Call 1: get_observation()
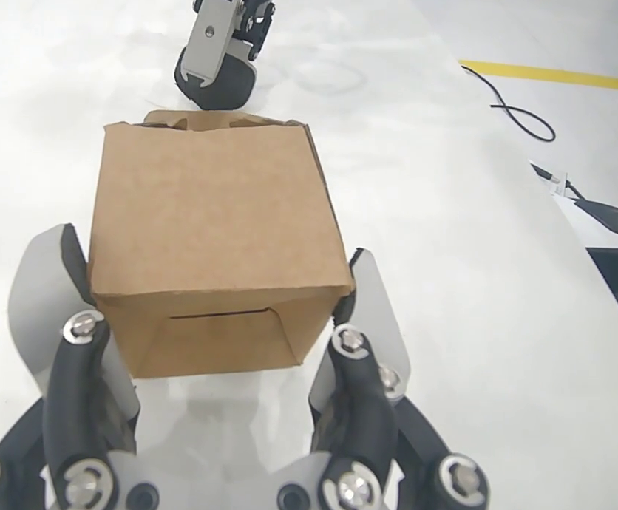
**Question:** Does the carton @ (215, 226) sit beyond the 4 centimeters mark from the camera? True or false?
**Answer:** true

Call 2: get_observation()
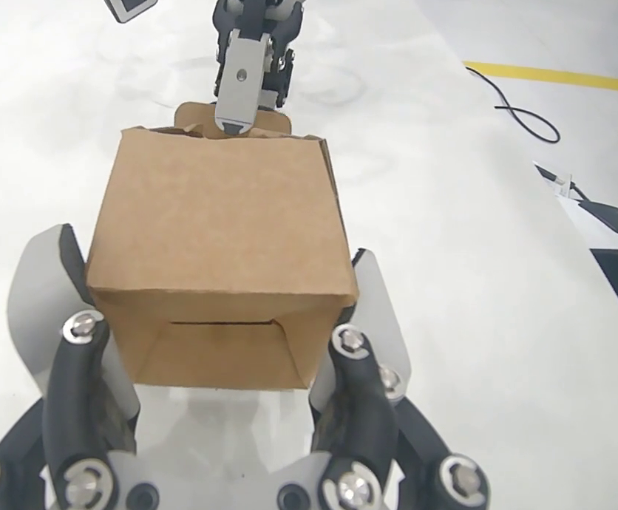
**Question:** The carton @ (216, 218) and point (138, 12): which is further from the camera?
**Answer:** point (138, 12)

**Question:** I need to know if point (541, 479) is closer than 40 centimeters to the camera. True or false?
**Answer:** true

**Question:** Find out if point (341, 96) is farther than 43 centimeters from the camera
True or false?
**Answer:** false

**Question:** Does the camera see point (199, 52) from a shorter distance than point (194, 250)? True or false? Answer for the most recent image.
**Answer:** false

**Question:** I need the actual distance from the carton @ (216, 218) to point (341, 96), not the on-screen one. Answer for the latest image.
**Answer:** about 24.7 centimeters

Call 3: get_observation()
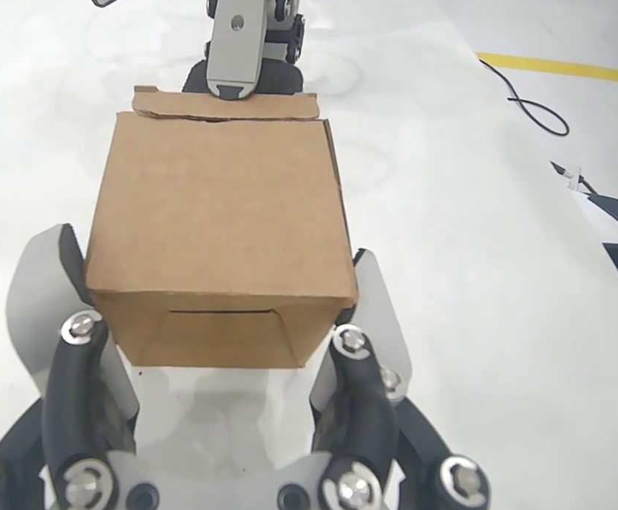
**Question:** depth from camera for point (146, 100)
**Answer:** about 12.8 centimeters

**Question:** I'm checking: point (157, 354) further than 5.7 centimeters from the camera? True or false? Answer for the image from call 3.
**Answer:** true

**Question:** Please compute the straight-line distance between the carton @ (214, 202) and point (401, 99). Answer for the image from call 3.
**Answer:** about 25.3 centimeters

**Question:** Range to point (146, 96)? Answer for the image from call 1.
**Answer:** about 25.7 centimeters

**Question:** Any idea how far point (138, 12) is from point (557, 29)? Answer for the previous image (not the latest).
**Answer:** about 254.0 centimeters

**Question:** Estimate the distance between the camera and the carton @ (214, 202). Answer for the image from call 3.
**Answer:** about 11.2 centimeters

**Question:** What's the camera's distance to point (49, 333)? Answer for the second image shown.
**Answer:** about 7.4 centimeters

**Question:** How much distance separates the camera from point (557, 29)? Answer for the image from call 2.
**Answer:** about 205.8 centimeters

